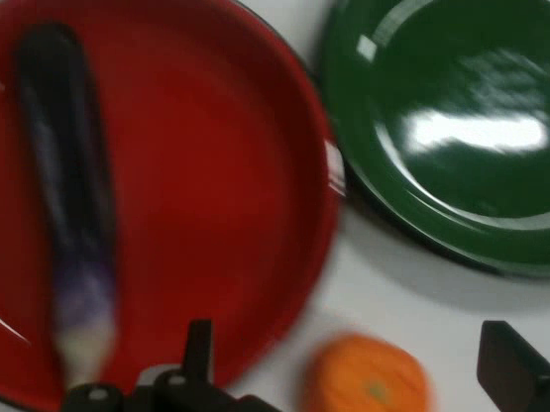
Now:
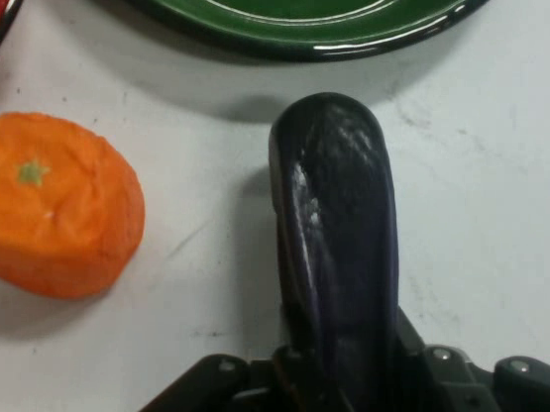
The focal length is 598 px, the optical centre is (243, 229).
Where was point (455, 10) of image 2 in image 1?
out of view
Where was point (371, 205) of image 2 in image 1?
out of view
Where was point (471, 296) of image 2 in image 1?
out of view
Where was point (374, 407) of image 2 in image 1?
out of view
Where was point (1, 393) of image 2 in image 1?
out of view
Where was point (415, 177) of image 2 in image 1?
out of view
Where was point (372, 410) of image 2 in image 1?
out of view
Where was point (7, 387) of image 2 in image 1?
out of view
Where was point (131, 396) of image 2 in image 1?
out of view
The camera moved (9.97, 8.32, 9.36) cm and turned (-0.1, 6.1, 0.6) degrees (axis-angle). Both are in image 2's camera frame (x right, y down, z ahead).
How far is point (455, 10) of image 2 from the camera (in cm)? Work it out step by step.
In image 1: out of view, so can't triangulate
Depth by eye ≈ 24.4 cm
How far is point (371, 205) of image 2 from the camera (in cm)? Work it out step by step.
In image 1: out of view, so can't triangulate
Depth by eye ≈ 16.9 cm
